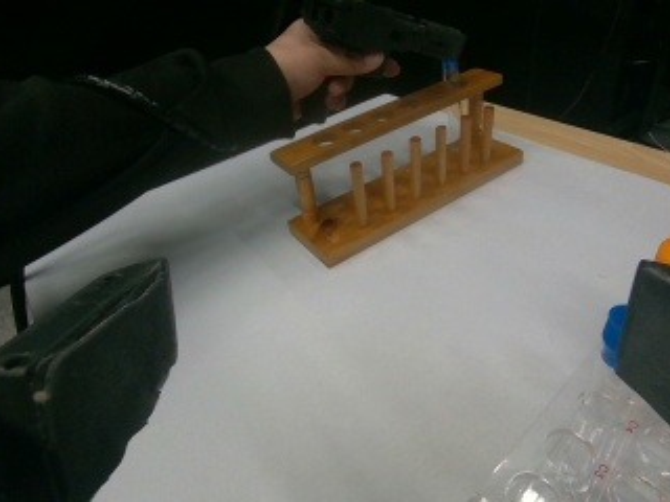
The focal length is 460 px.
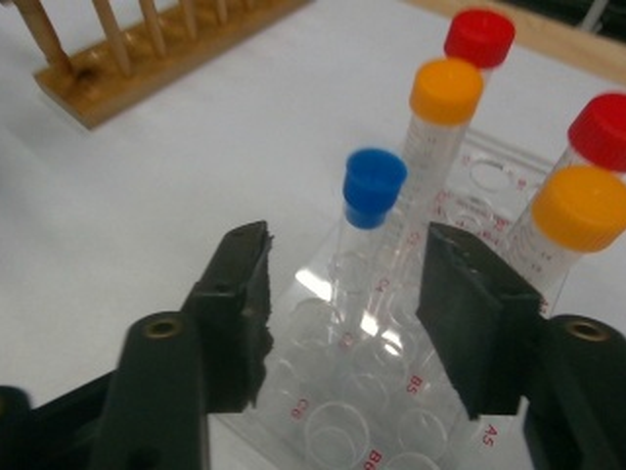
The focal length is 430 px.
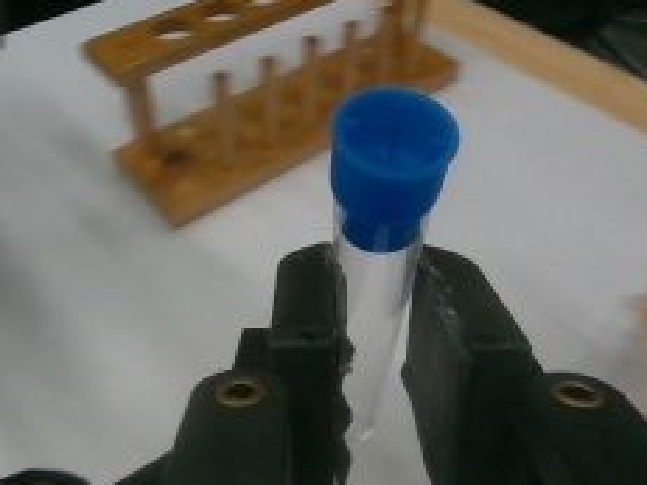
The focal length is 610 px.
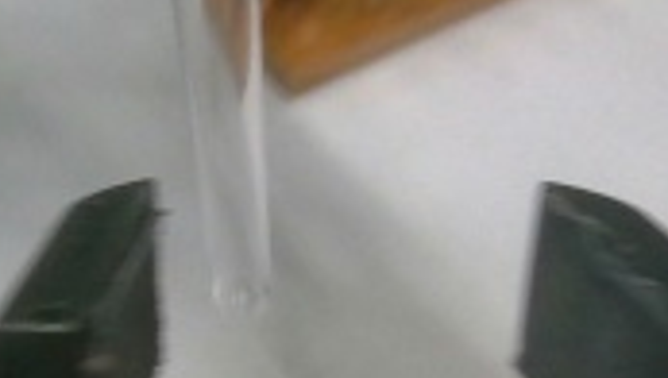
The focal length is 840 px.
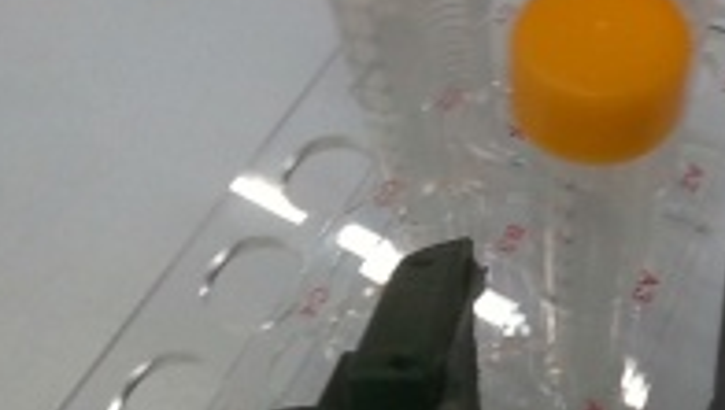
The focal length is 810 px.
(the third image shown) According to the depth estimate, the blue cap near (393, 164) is 65 mm from the camera.
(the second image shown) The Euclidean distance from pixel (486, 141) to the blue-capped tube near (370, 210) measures 208 mm.
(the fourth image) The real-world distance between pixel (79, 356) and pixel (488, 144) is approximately 251 mm.
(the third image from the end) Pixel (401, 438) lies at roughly 260 mm from the camera.
